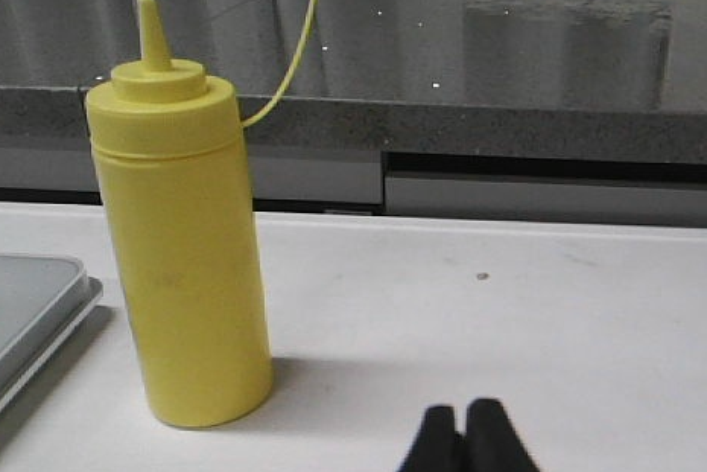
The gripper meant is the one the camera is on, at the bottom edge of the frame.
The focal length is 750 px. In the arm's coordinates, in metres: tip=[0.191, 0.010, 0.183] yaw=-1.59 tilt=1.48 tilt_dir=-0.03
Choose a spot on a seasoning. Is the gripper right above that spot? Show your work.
Seasoning: at (183, 235)
Spot straight below the gripper: below the picture
Gap right in the picture ≈ -0.123 m
Gap up in the picture ≈ 0.203 m
Picture right, in the arm's axes = (cos(yaw), sin(yaw)) = (cos(-1.59), sin(-1.59)) = (-0.019, -1.000)
Picture up, in the arm's axes = (-sin(yaw), cos(yaw)) = (1.000, -0.019)
Move = gap right × picture right + gap up × picture up = -0.123 × (-0.019, -1.000) + 0.203 × (1.000, -0.019) = (0.205, 0.119) m
Goal = tip + move = (0.191, 0.010) + (0.205, 0.119) = (0.396, 0.129) m
Distance to move = √(0.205² + 0.119²) = 0.237 m
Lined up (within 0.02 m)? 0.237 ≥ 0.02, so no
